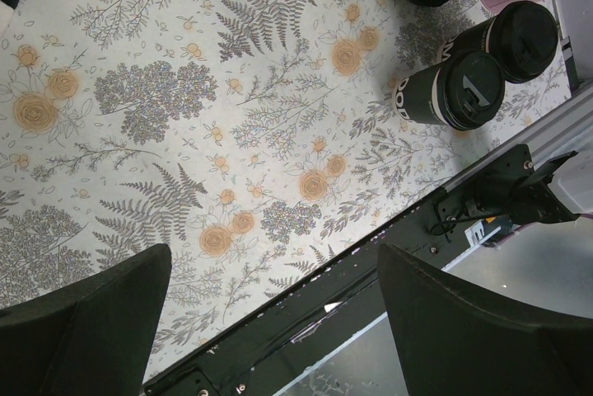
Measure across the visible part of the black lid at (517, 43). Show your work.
Physical size ≈ 8.1 cm
Opposite edges: (496, 56), (555, 21)
Size in the image = √((555 - 496)² + (56 - 21)²) = 69 px
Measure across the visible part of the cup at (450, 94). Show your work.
Physical size ≈ 8.3 cm
Opposite edges: (435, 64), (467, 129)
Size in the image = √((467 - 435)² + (129 - 64)²) = 72 px
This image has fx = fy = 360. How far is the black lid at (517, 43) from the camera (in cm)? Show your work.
Depth = focal length × physical size / size in the image = 360 × 8.1 / 69 = 42.3 cm
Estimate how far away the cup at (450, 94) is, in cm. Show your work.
Depth = focal length × physical size / size in the image = 360 × 8.3 / 72 = 41.5 cm
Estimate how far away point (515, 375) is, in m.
0.064
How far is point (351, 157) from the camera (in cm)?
48.9
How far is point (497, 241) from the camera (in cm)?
60.2
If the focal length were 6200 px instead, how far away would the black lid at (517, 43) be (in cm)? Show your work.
Depth = focal length × physical size / size in the image = 6200 × 8.1 / 69 = 727.8 cm
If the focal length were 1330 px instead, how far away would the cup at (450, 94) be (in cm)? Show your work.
Depth = focal length × physical size / size in the image = 1330 × 8.3 / 72 = 153.3 cm
